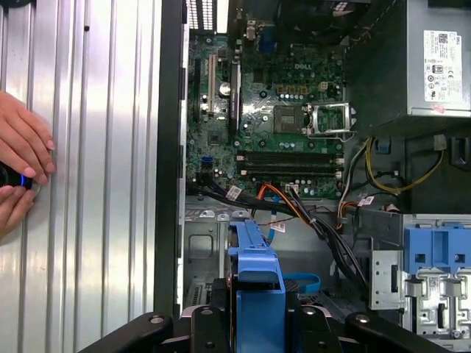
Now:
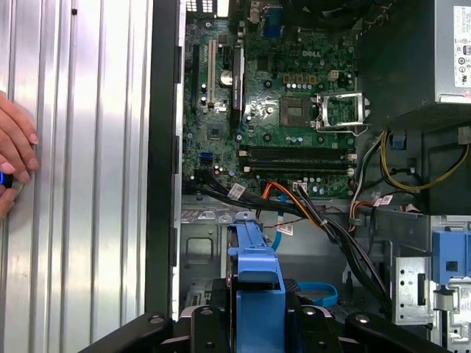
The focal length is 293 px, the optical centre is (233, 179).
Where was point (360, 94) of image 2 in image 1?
[347, 104]
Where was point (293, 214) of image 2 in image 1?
[285, 213]
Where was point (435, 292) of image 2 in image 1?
[406, 281]
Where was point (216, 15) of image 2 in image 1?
[216, 31]
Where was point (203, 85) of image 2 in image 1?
[204, 96]
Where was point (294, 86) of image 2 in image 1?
[286, 96]
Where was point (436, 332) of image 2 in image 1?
[407, 316]
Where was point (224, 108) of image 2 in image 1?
[223, 116]
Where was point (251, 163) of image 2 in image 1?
[247, 167]
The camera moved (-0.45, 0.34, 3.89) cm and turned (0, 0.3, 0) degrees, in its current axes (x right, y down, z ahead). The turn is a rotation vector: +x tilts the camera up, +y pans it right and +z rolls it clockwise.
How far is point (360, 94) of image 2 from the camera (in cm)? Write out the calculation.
In image 1: (347, 104)
Lens distortion: small
Without the rotation = (347, 104) rotated by (0, -0.3, 0) degrees = (345, 104)
Disparity in x = 345 - 360 = -15 px
Pixels from centre = 345 - 233 = 112 px
Depth = (focal length * move right - pixels from centre * move ahead) / disparity = (293 * (-0.45) - 112 * 3.89) / (-15) = (-131.85 - 435.68) / (-15) = -567.53 / (-15) = 37.8 cm
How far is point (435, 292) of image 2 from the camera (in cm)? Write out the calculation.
In image 1: (406, 281)
Lens distortion: small
Without the rotation = (406, 281) rotated by (0, -0.3, 0) degrees = (404, 281)
Disparity in x = 404 - 435 = -31 px
Pixels from centre = 404 - 233 = 171 px
Depth = (focal length * move right - pixels from centre * move ahead) / disparity = (293 * (-0.45) - 171 * 3.89) / (-31) = (-131.85 - 665.19) / (-31) = -797.04 / (-31) = 25.7 cm
